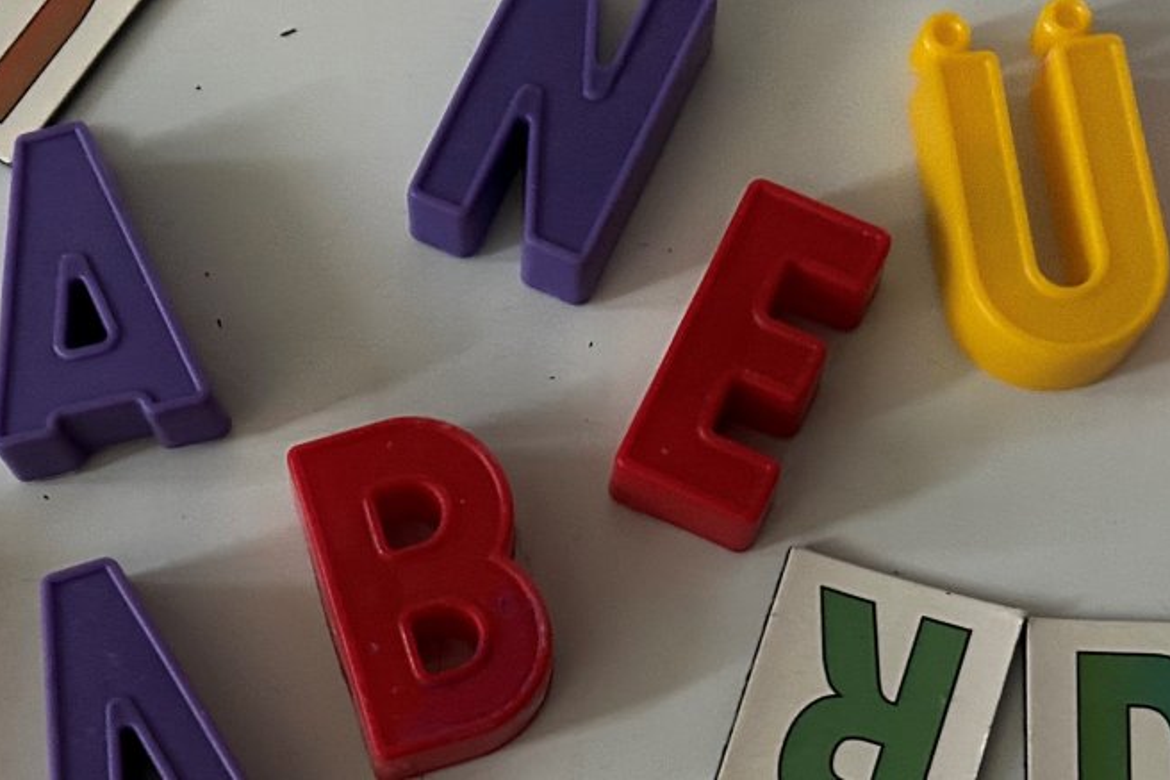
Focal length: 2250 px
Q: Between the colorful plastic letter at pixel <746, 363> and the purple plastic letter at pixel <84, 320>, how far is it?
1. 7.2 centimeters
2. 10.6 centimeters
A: 1
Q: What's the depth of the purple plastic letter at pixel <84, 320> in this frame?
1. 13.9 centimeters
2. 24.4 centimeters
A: 2
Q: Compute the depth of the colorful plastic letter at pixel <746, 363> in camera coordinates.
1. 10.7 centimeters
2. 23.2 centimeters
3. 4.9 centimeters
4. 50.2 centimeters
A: 2
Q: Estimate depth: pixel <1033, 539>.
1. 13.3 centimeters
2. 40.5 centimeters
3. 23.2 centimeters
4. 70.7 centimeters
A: 3
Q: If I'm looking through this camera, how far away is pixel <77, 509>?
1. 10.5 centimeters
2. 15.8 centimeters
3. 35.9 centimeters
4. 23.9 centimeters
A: 4
